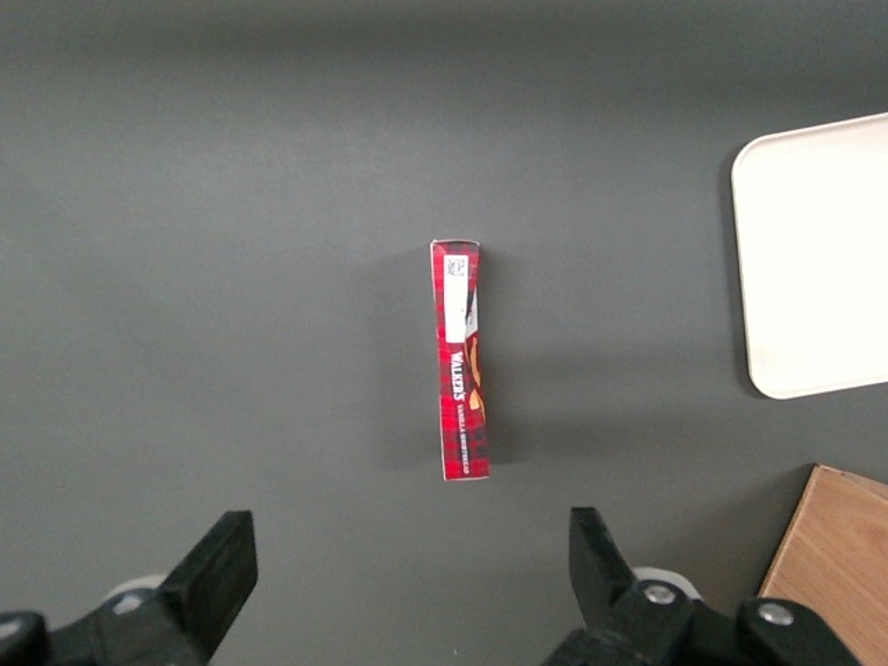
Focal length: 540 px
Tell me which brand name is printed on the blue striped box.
The box is red plaid; it says Walker's.
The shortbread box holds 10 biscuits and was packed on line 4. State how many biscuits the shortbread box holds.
10 biscuits
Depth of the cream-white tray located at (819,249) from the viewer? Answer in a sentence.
Measured from the camera, the cream-white tray located at (819,249) is 53.7 centimeters away.
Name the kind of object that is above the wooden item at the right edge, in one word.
Tray
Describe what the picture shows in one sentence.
A narrow red plaid Walker's box lies on a dark grey surface between a robot's two black gripper fingers, with a cream-white tray and a wooden object at the right.
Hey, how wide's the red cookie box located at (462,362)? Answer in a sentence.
The true width of the red cookie box located at (462,362) is 3.8 centimeters.
